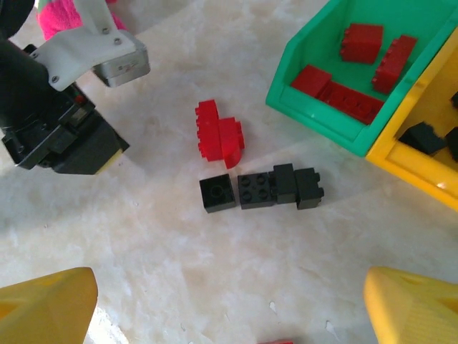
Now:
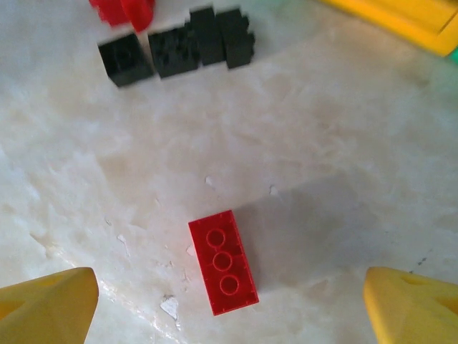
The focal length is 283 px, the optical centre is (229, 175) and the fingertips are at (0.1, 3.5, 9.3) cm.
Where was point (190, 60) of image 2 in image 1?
[268, 200]
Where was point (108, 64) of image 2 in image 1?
[205, 197]
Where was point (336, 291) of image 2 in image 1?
out of view
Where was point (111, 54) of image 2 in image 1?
[208, 188]
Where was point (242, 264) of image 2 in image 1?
out of view
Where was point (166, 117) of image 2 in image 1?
[242, 242]
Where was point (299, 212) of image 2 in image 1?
out of view
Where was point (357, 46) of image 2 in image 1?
[409, 203]
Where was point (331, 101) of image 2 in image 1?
[386, 249]
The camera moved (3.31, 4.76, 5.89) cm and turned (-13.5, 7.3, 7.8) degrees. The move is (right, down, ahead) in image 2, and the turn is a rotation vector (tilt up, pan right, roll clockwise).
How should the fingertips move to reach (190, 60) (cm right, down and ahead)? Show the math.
Match in image 1: (268, 200)
Lens distortion: small
Corrected for the turn = (268, 200) rotated by (13.5, -7.3, -7.8) degrees = (230, 130)
Parallax in y = 130 - 60 = 70 px
Pixels from centre = 130 - 175 = -45 px
Depth = (focal length × move down - pixels from centre × move ahead) / parallax = (283 × 4.76 - (-45) × 5.89) / 70 = (1347.08 - (-265.05)) / 70 = 1612.13 / 70 = 23.0 cm
Right of the camera = (x - centre x) × depth / focal length = (190 - 229) × 23.0 / 283 = -3.2 cm
Down from the camera = (y - centre y) × depth / focal length = (60 - 175) × 23.0 / 283 = -9.3 cm
From the fingertips = (right, down, depth) - fingertips = (-3.2, -9.3, 23.0) - (0.1, 3.5, 9.3) = (-3.3, -12.8, 13.7) cm
Between the fingers? no
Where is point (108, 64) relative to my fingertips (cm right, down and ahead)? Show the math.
Match in image 1: (205, 197)
Lens distortion: small
Corrected for the turn = (205, 197) rotated by (13.5, -7.3, -7.8) degrees = (166, 135)
Parallax in y = 135 - 64 = 71 px
Pixels from centre = 135 - 175 = -40 px
Depth = (focal length × move down - pixels from centre × move ahead) / parallax = (283 × 4.76 - (-40) × 5.89) / 71 = (1347.08 - (-235.6)) / 71 = 1582.68 / 71 = 22.3 cm
Right of the camera = (x - centre x) × depth / focal length = (108 - 229) × 22.3 / 283 = -9.5 cm
Down from the camera = (y - centre y) × depth / focal length = (64 - 175) × 22.3 / 283 = -8.7 cm
From the fingertips = (right, down, depth) - fingertips = (-9.5, -8.7, 22.3) - (0.1, 3.5, 9.3) = (-9.6, -12.2, 13.0) cm
Between the fingers? no
